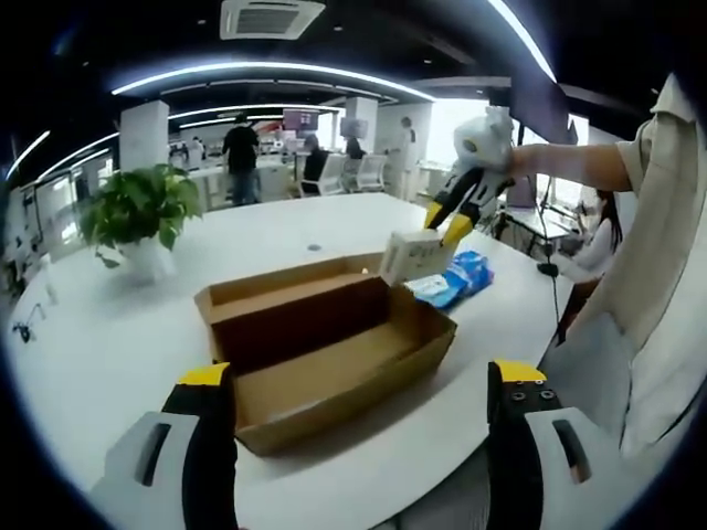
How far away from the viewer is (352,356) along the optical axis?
0.335 metres

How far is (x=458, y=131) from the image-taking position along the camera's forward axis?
24.7cm

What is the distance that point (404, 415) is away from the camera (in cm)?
25.0

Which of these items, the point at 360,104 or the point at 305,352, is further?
the point at 360,104

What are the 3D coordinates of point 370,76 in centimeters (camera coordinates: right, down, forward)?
(17.7, -381.2, 365.6)

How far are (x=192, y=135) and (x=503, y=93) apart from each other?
7496mm

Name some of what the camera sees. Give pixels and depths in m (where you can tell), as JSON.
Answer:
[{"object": "big white table", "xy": [133, 331]}, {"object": "open brown shoe box", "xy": [331, 348], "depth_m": 0.344}]

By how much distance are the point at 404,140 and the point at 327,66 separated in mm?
2115

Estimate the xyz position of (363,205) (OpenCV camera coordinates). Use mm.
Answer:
(10, -274, 1098)

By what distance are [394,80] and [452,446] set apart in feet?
18.482

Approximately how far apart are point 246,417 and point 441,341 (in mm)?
264

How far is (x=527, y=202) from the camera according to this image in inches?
36.43

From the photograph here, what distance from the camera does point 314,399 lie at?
0.261 meters

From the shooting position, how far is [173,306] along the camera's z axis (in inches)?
14.49

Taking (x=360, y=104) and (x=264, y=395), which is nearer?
(x=264, y=395)

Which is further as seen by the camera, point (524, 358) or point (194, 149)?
point (194, 149)

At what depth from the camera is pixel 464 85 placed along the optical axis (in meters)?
3.430

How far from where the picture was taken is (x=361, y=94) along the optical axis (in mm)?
5156
